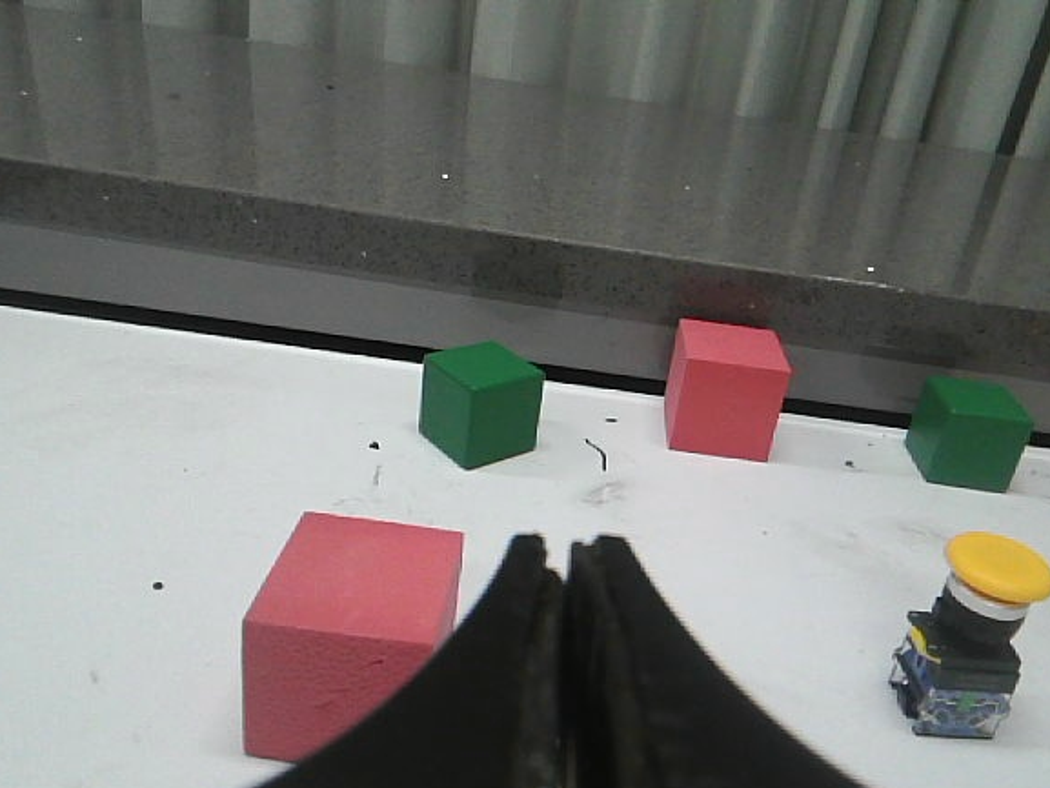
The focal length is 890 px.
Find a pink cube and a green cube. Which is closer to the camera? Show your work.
Pink cube: at (350, 628), depth ≈ 27.2 cm
Green cube: at (481, 406), depth ≈ 46.1 cm
Comparison: 27.2 < 46.1
Closer: pink cube
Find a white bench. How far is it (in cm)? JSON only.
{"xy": [142, 439], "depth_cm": 46.0}
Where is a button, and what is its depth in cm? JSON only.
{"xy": [976, 630], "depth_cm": 33.7}
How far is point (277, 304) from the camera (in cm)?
57.7
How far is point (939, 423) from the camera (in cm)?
52.2
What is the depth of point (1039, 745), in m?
0.355
